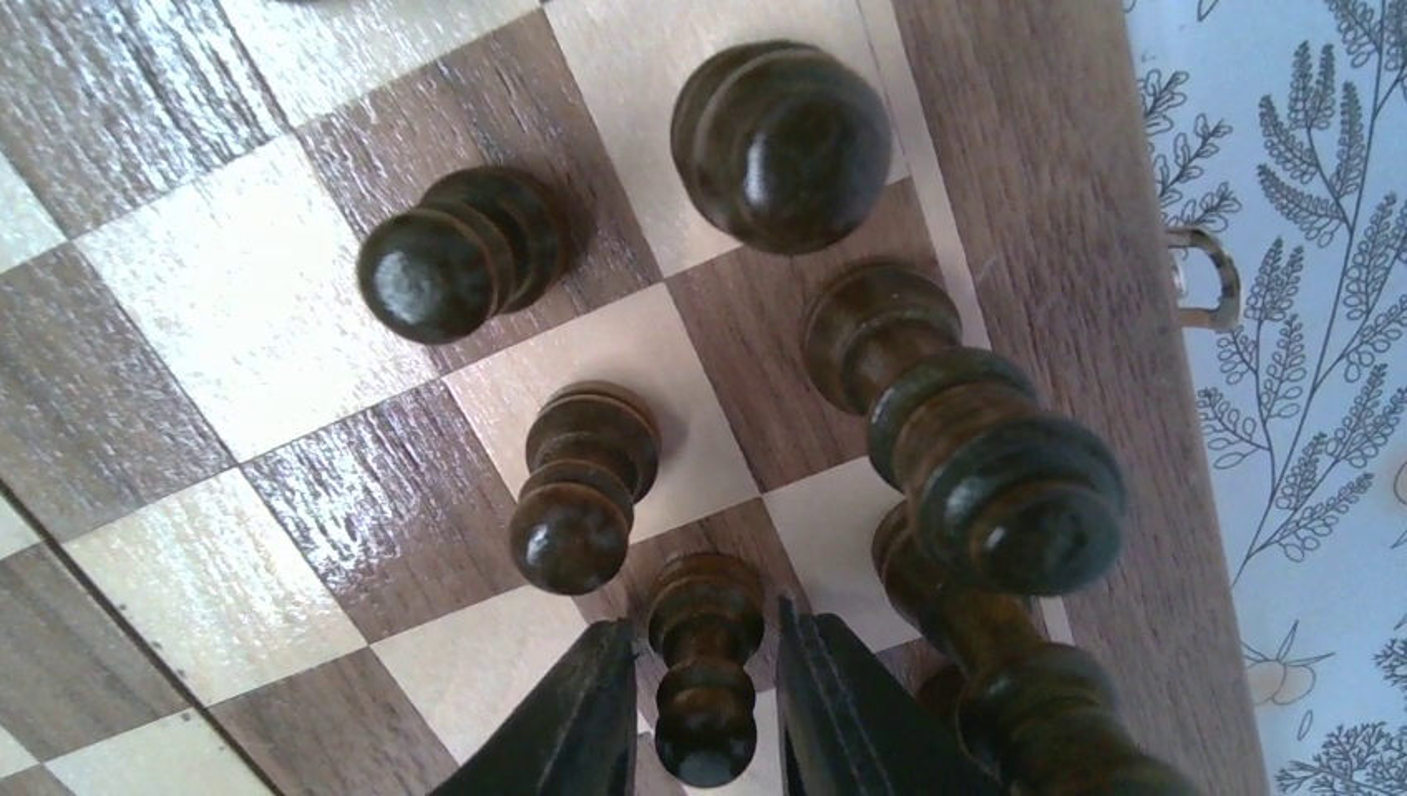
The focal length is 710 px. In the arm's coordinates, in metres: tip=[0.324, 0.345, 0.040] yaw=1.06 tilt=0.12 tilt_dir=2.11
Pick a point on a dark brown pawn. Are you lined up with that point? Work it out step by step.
Dark brown pawn: at (593, 435)
Going straight down, the gripper lands at: (721, 657)
Gap right in the picture ≈ -0.014 m
Gap up in the picture ≈ 0.035 m
Picture right, in the arm's axes = (cos(yaw), sin(yaw)) = (cos(1.06), sin(1.06)) = (0.489, 0.872)
Picture up, in the arm's axes = (-sin(yaw), cos(yaw)) = (-0.872, 0.489)
Move = gap right · picture right + gap up · picture up = -0.014 · (0.489, 0.872) + 0.035 · (-0.872, 0.489) = (-0.037, 0.005) m
Goal = tip + move = (0.324, 0.345) + (-0.037, 0.005) = (0.287, 0.350) m
Length of the move = √((-0.037)² + 0.005²) = 0.037 m
Lined up (within 0.02 m)? 0.037 ≥ 0.02, so no
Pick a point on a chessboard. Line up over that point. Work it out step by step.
Chessboard: at (281, 634)
Going straight down, the gripper lands at: (721, 657)
Gap right in the picture ≈ -0.062 m
Gap up in the picture ≈ 0.001 m
Picture right, in the arm's axes = (cos(yaw), sin(yaw)) = (cos(1.06), sin(1.06)) = (0.489, 0.872)
Picture up, in the arm's axes = (-sin(yaw), cos(yaw)) = (-0.872, 0.489)
Move = gap right · picture right + gap up · picture up = -0.062 · (0.489, 0.872) + 0.001 · (-0.872, 0.489) = (-0.031, -0.054) m
Goal = tip + move = (0.324, 0.345) + (-0.031, -0.054) = (0.293, 0.291) m
Length of the move = √((-0.031)² + (-0.054)²) = 0.062 m
Lined up before the move (within 0.02 m)? 0.062 ≥ 0.02, so no
